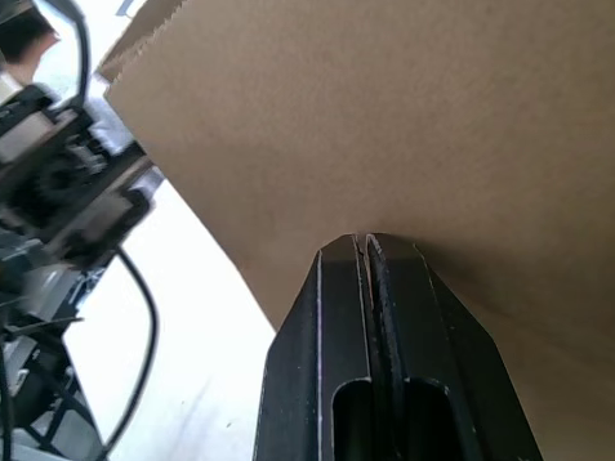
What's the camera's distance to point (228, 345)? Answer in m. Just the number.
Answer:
0.335
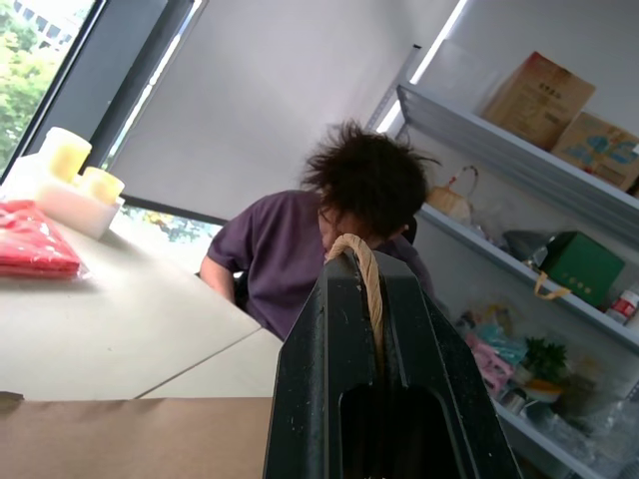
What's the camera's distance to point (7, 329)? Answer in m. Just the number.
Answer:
0.346
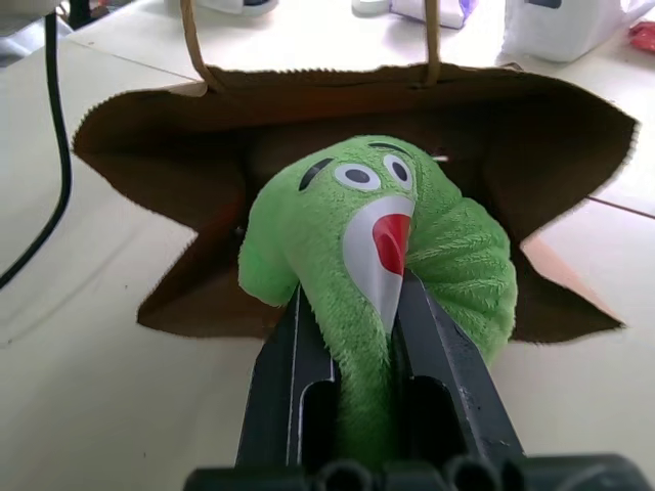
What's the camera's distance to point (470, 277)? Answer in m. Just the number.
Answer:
0.103
